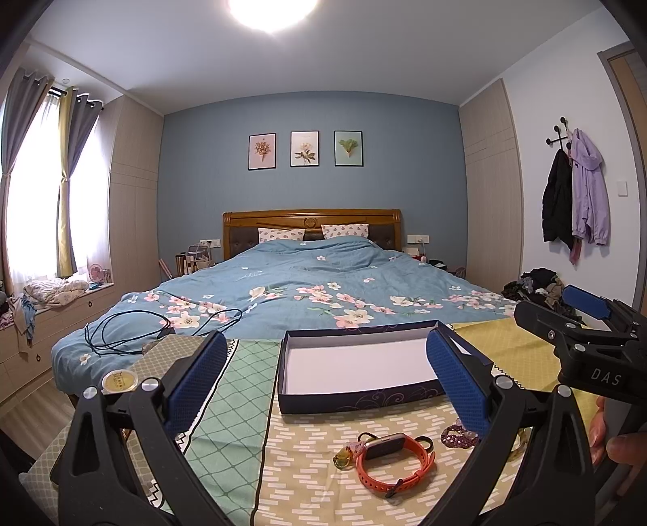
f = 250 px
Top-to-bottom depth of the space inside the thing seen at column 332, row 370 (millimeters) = 28
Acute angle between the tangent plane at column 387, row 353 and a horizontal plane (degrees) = 0
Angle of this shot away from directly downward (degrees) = 81
